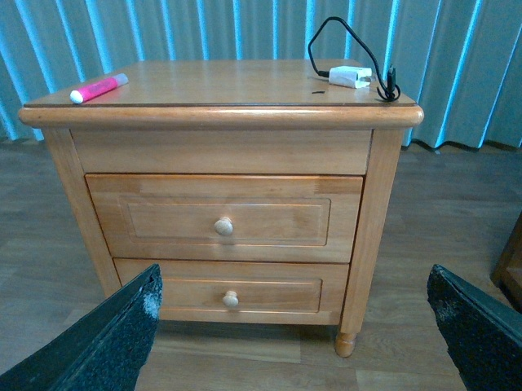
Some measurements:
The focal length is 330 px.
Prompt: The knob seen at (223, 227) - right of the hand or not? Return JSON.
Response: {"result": false}

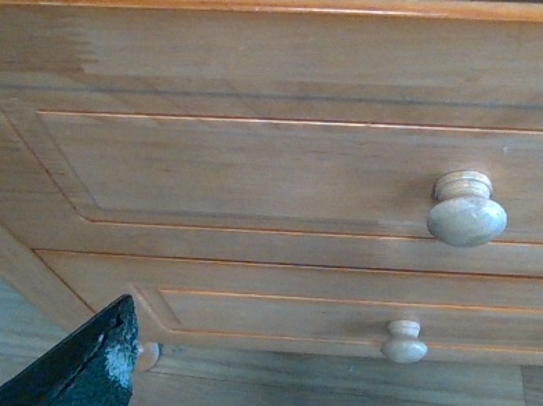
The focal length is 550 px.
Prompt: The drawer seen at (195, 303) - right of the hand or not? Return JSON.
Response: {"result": false}

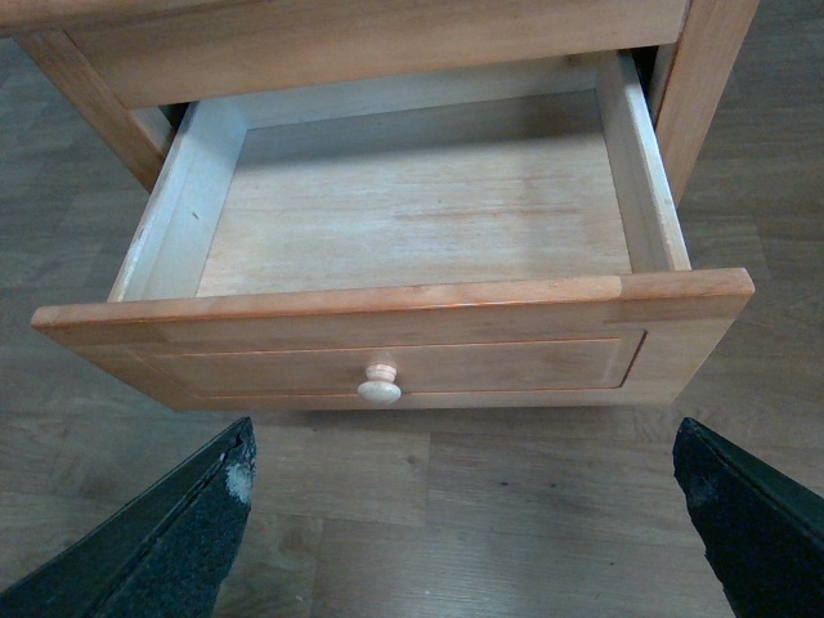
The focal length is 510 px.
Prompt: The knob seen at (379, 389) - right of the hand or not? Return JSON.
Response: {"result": false}

